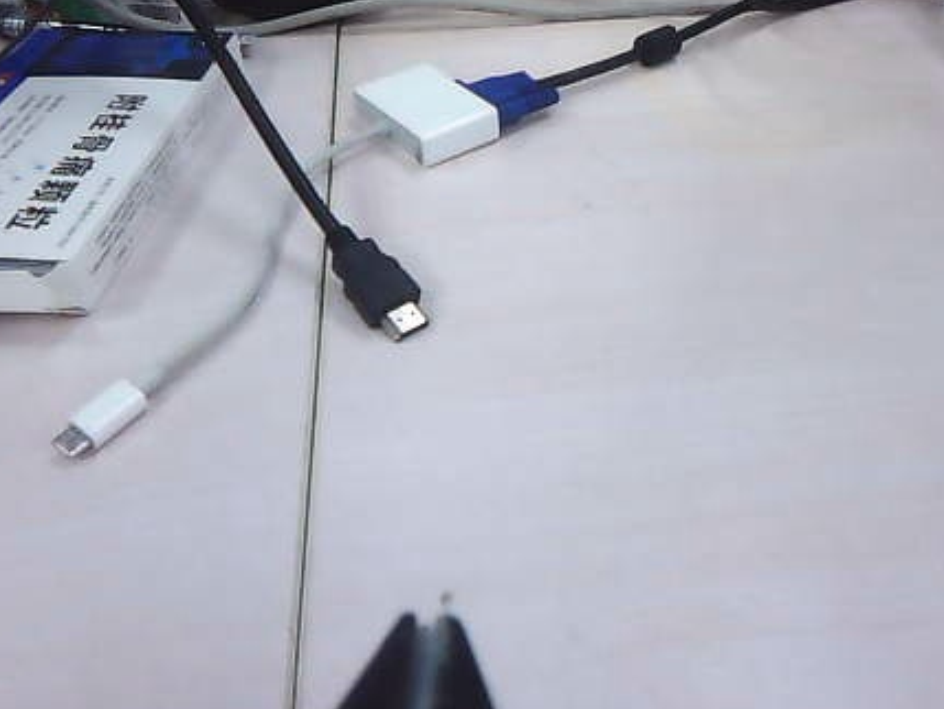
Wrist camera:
[request] To reach the black HDMI plug, which way would the blue-and-white box @ (16, 170) need to slide across the image, right or left?
A. right
B. left
[reply] A
[request] can you tell me if the black HDMI plug is down or up from the blue-and-white box @ (16, 170) in the picture?
A. up
B. down
[reply] B
[request] Considering the gripper fingers open to 40 mm, is the black HDMI plug too wide to fit between them?
A. No
B. Yes
[reply] A
